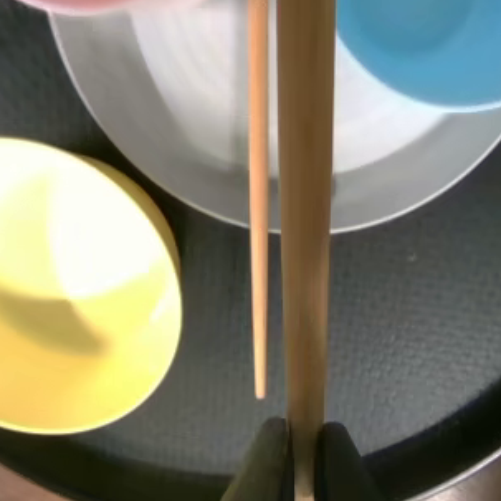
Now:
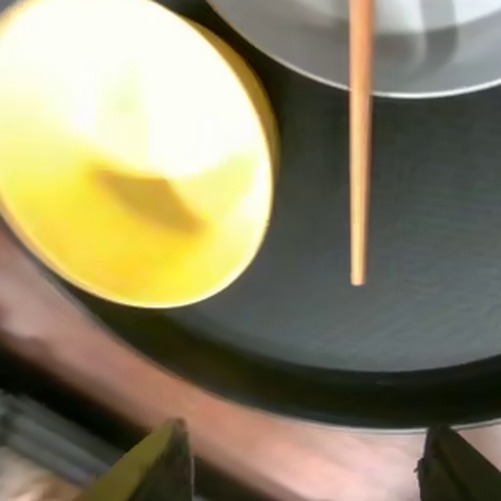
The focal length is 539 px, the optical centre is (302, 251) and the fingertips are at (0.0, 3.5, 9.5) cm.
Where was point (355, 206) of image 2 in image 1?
[257, 324]
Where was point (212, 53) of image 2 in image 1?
[117, 190]
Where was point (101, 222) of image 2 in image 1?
out of view
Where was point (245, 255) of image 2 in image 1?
[157, 373]
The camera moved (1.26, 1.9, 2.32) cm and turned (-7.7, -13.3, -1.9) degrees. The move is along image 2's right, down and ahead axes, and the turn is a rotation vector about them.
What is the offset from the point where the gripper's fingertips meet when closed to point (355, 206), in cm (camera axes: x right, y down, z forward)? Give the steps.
Same point in image 1: (257, 324)
Lens distortion: small
Without the rotation = (257, 324) rotated by (7.7, 13.3, 1.9) degrees = (382, 252)
Shift in y = 252 - 206 = 46 px
Pixels from centre = 252 - 251 = 1 px
Depth = (focal length · move down - pixels from centre · move ahead) / shift = (539 · 1.9 - 1 · 2.32) / 46 = (1024.1 - 2.32) / 46 = 1021.78 / 46 = 22.2 cm
Right of the camera = (x - centre x) · depth / focal length = (355 - 302) · 22.2 / 539 = 2.2 cm
Down from the camera = (y - centre y) · depth / focal length = (206 - 251) · 22.2 / 539 = -1.9 cm
Offset = (right, down, depth) - fingertips = (2.2, -1.9, 22.2) - (0.0, 3.5, 9.5) = (2.2, -5.4, 12.7) cm
Would closing now pinch that exact spot? no
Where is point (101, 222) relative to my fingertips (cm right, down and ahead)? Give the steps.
Same point in image 1: out of view, so can't triangulate
Depth by eye ≈ 24.5 cm
Right of the camera = (x - centre x) · depth / focal length = (101 - 302) · 24.5 / 539 = -9.1 cm
Down from the camera = (y - centre y) · depth / focal length = (222 - 251) · 24.5 / 539 = -1.3 cm
Offset = (right, down, depth) - fingertips = (-9.1, -1.3, 24.5) - (0.0, 3.5, 9.5) = (-9.1, -4.8, 15.0) cm
Would closing now pinch that exact spot? no
